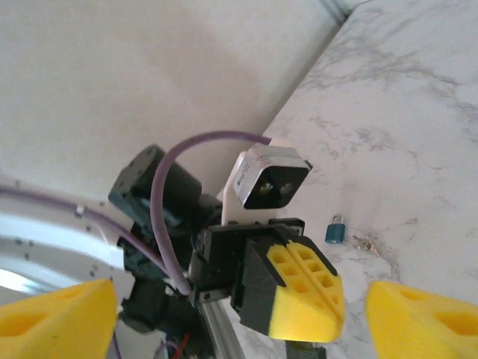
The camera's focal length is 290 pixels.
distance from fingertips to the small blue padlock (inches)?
approximately 12.9 inches
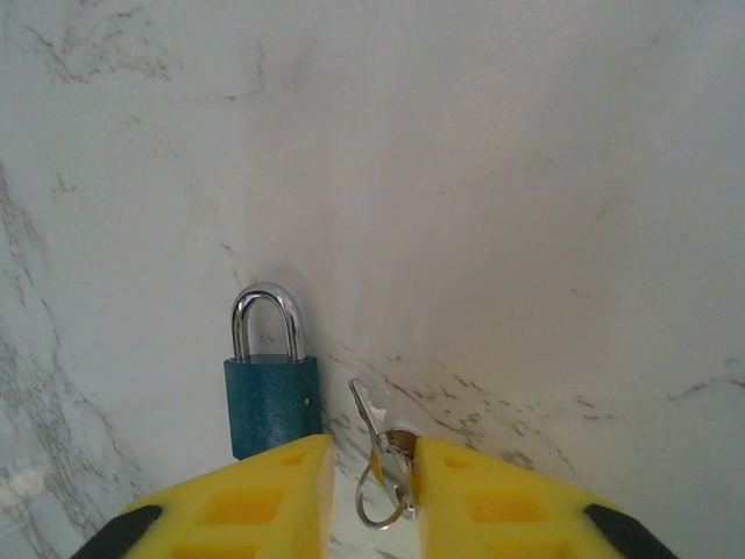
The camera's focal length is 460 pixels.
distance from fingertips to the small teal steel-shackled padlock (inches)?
approximately 1.1 inches
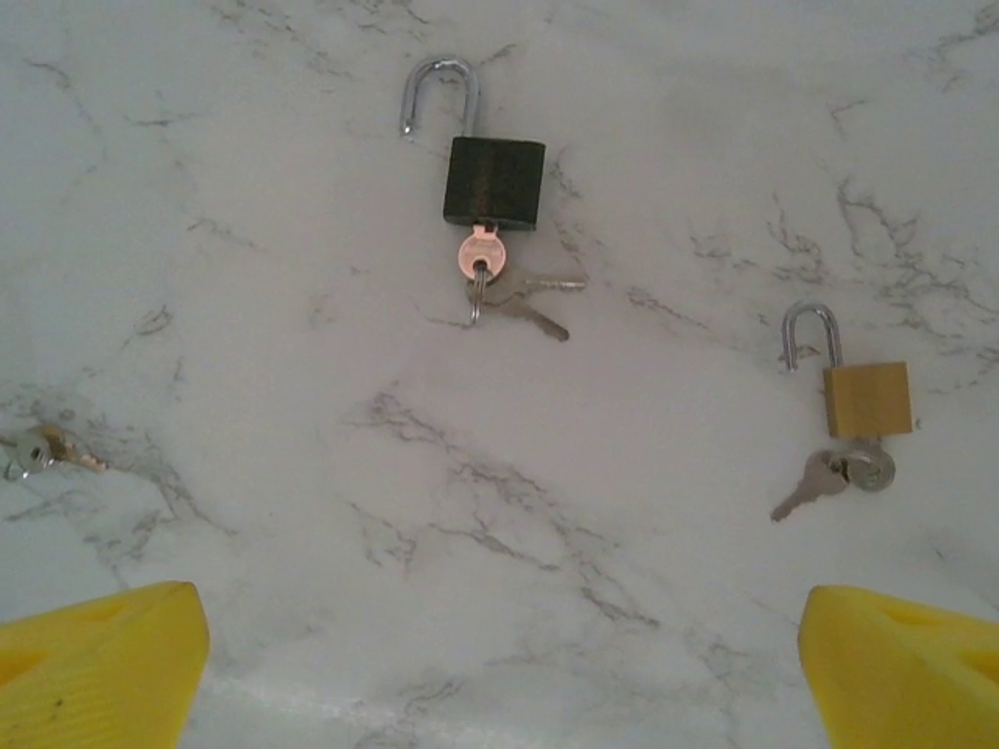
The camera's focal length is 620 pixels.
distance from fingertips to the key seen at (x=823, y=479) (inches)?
approximately 6.4 inches
